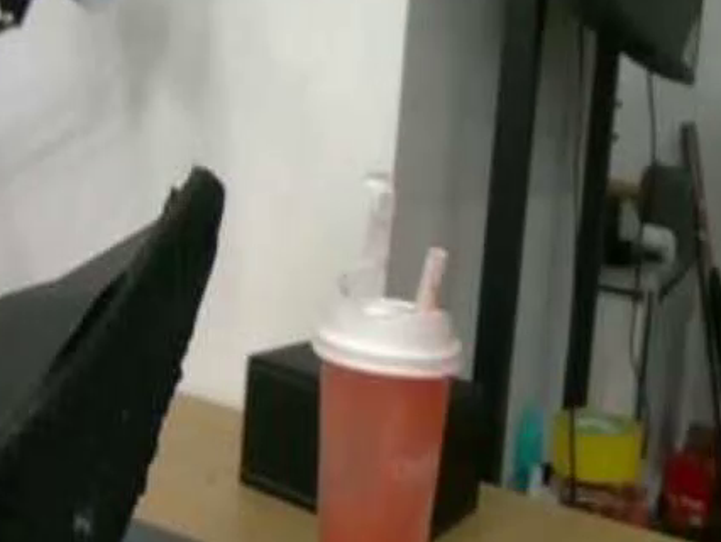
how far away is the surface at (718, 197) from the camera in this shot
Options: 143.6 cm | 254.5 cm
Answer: 254.5 cm
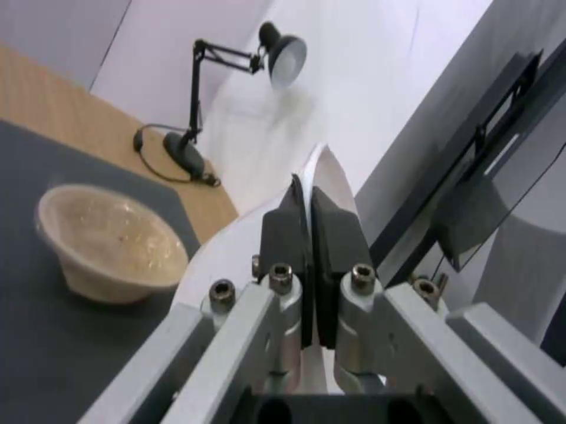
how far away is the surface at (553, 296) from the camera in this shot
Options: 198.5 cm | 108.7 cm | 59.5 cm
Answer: 108.7 cm
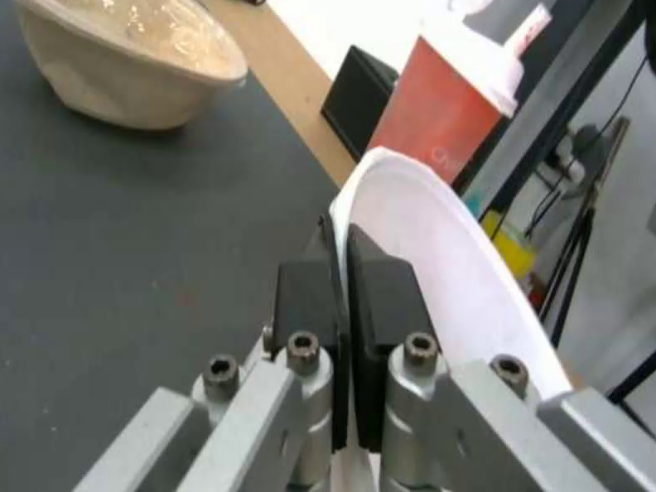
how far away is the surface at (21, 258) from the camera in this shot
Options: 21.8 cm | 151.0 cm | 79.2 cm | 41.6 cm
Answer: 21.8 cm
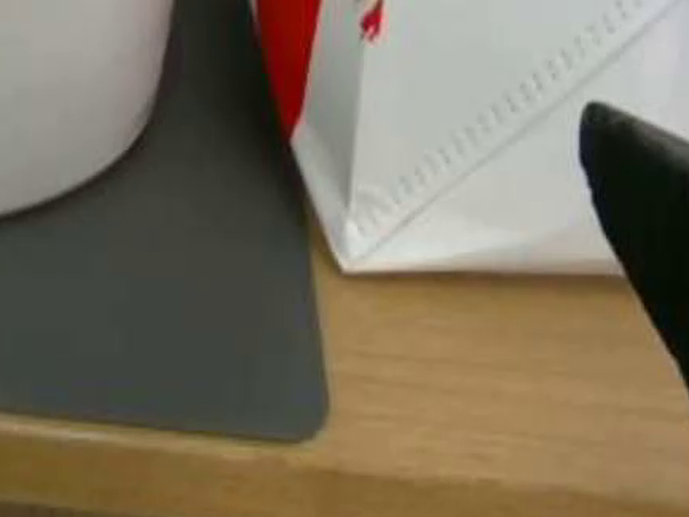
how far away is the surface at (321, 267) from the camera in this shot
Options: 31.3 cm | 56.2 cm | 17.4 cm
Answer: 31.3 cm
